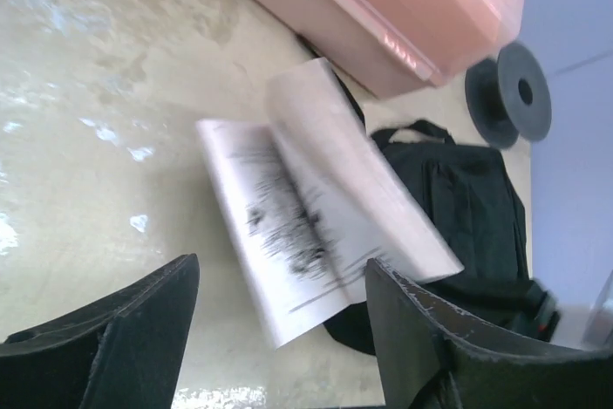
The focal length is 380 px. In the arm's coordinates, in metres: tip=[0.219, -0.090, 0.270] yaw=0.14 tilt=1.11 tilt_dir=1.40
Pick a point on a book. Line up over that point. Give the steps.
Book: at (322, 212)
Going straight down, the gripper lands at: (146, 266)
Offset right in the image ≈ 0.108 m
Offset up in the image ≈ 0.045 m
Image right, in the arm's axes = (cos(yaw), sin(yaw)) = (cos(0.14), sin(0.14)) = (0.990, 0.140)
Image up, in the arm's axes = (-sin(yaw), cos(yaw)) = (-0.140, 0.990)
Move = offset right · image right + offset up · image up = 0.108 · (0.990, 0.140) + 0.045 · (-0.140, 0.990) = (0.101, 0.060) m
Target = tip + move = (0.219, -0.090) + (0.101, 0.060) = (0.320, -0.030) m
Length of the move = √(0.101² + 0.060²) = 0.117 m
Lined up already (within 0.02 m)? 0.117 ≥ 0.02, so no
